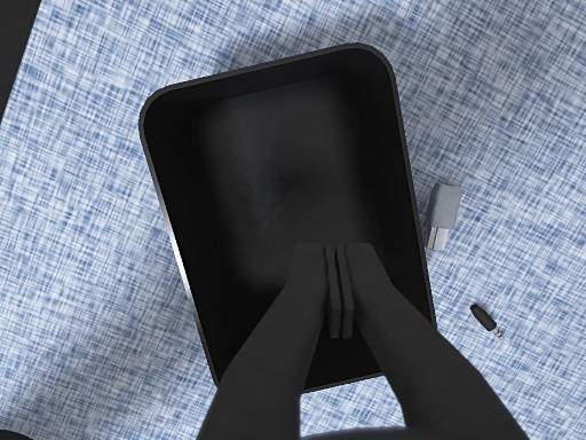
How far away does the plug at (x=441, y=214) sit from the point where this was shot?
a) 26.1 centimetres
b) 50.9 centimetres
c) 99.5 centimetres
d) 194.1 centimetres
a
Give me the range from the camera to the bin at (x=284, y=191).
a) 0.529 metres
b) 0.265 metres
b
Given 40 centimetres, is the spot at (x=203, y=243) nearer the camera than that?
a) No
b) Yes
b
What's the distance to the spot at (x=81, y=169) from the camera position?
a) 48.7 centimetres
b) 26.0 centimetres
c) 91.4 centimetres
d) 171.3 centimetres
b
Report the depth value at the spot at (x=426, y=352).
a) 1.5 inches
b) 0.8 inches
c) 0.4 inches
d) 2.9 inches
d
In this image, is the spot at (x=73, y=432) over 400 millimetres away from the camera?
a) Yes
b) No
b
